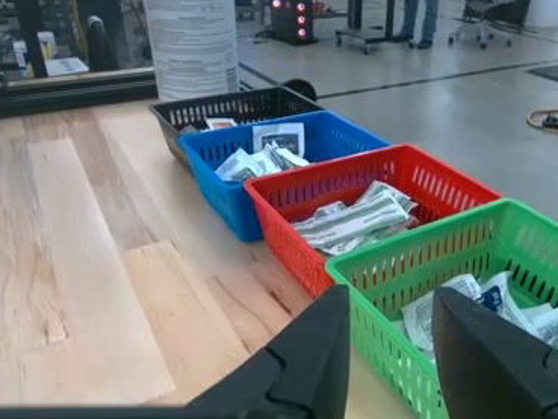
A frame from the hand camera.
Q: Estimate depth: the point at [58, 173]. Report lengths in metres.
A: approx. 0.513 m
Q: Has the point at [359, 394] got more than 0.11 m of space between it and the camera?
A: yes
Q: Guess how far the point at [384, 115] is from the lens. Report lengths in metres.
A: approx. 3.186 m
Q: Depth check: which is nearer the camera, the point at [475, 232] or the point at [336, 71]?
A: the point at [475, 232]
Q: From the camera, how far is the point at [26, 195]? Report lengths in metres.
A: approx. 0.473 m
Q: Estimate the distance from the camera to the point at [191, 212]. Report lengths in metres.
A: approx. 0.436 m
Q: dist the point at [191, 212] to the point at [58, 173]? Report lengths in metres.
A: approx. 0.164 m
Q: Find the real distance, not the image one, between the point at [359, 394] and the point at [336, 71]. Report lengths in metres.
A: approx. 4.079 m
